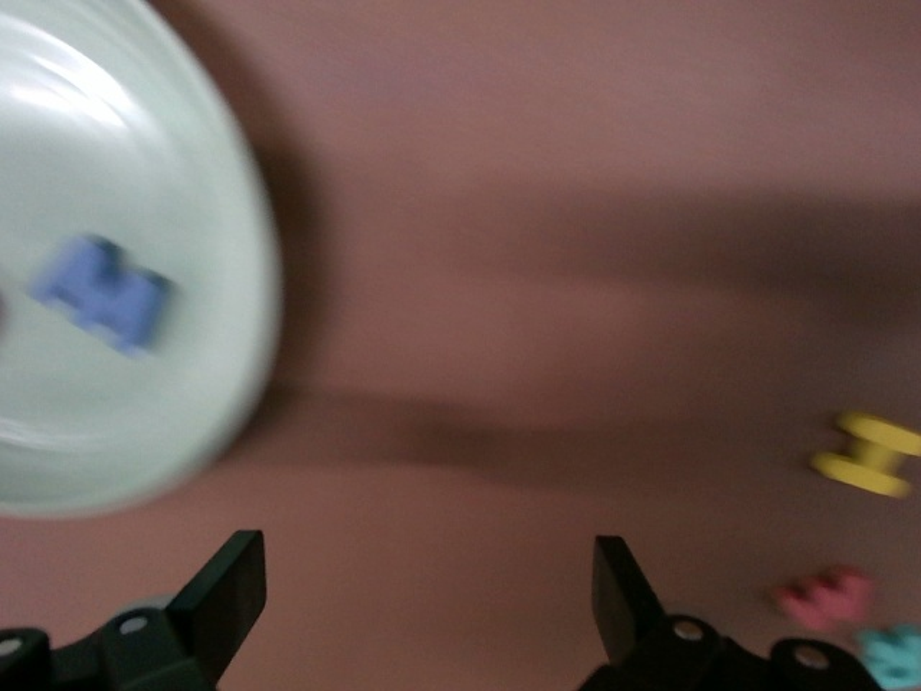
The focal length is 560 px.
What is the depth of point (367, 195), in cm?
19.4
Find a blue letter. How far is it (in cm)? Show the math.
Position in the image: (102, 292)
Edges: (82, 329), (124, 264)
Size in the image = √((124 - 82)² + (329 - 264)²) = 77 px
True size ≈ 2.7 cm
Distance = focal length × true size / size in the image = 560 × 2.7 / 77 = 19.6 cm
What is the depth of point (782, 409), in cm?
22.6
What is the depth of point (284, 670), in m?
0.277
